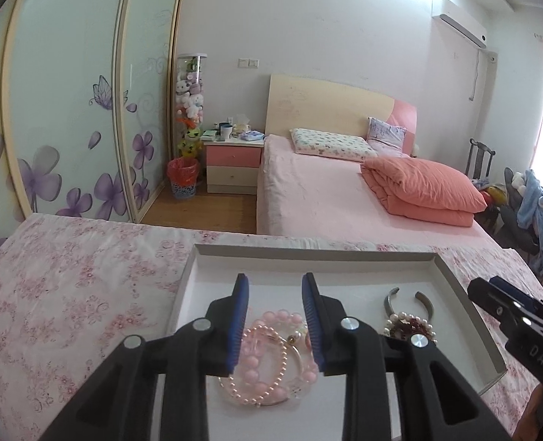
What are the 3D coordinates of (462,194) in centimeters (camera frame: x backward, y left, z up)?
(-94.9, -103.9, 14.9)

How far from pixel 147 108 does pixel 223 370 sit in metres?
1.827

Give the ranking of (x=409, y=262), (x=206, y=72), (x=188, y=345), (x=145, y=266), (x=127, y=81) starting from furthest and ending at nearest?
(x=206, y=72) → (x=127, y=81) → (x=409, y=262) → (x=145, y=266) → (x=188, y=345)

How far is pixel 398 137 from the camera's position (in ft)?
6.074

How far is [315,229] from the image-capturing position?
0.891 meters

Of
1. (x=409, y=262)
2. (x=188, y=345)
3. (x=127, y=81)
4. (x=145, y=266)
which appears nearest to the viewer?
(x=188, y=345)

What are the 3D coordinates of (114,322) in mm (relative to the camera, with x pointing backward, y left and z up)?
(-176, 156, -100)

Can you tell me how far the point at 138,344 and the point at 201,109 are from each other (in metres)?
1.995

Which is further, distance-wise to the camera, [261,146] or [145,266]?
[261,146]

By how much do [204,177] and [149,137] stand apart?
0.605 meters

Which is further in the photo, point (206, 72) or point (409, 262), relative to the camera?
point (206, 72)

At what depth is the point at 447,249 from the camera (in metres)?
0.338

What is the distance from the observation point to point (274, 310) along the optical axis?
21.9 cm

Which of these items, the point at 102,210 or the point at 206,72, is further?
the point at 206,72

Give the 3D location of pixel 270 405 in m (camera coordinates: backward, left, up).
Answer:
(-0.136, 0.002, -0.140)

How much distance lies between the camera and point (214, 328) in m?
0.075

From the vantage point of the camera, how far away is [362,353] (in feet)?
0.195

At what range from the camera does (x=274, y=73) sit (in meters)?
1.723

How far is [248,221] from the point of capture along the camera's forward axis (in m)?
1.650

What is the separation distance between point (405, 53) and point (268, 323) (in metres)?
2.561

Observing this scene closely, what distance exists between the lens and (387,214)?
3.467ft

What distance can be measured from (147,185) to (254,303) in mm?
1718

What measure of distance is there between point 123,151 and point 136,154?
189mm
